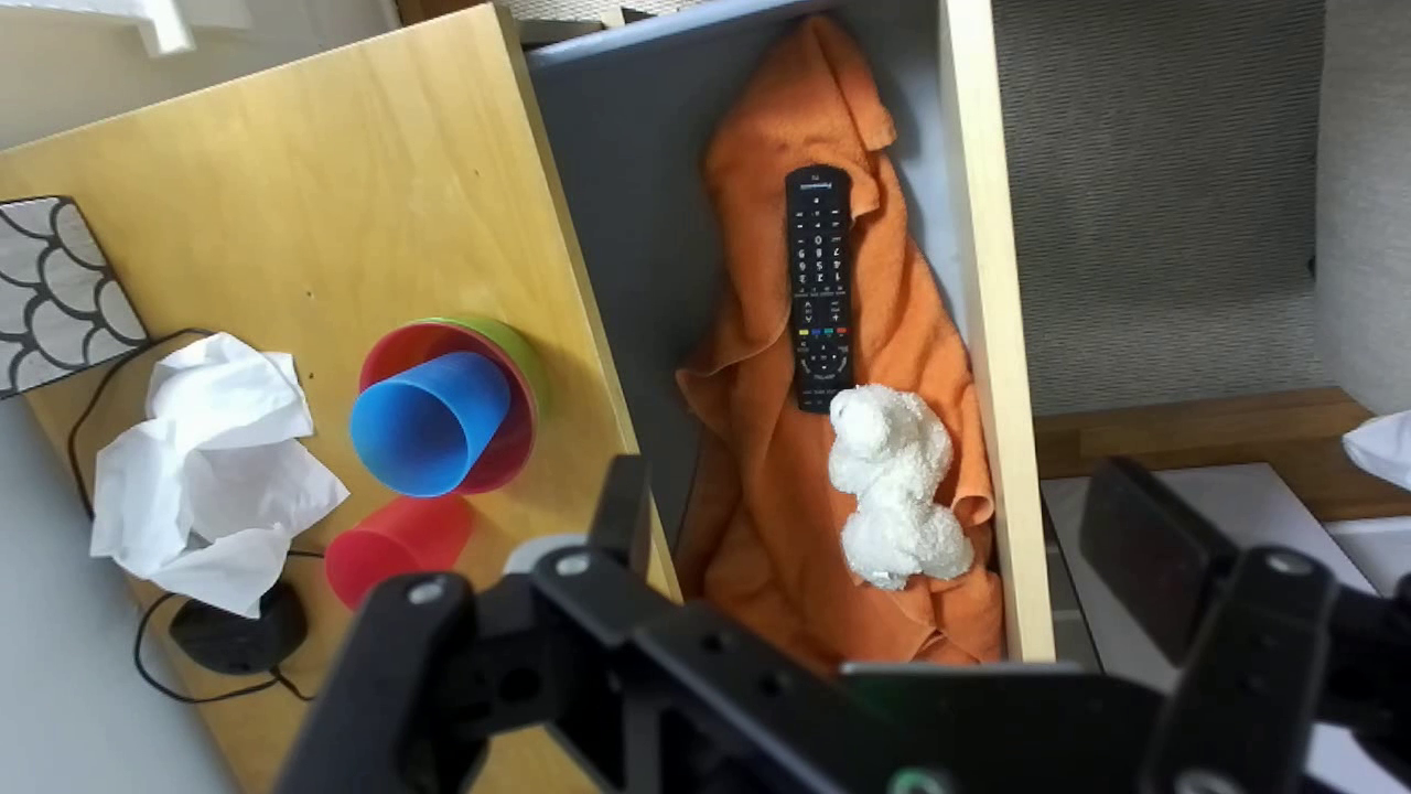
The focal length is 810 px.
Filling the blank in 'the black TV remote is to the ___ of the blue cup', which word makes it true, left or right?
Right.
Which side of the photo is the blue cup not on, left or right?
Right.
Turn the image a quarter turn counterclockwise. Which of the black TV remote or the blue cup would then be further left?
The black TV remote.
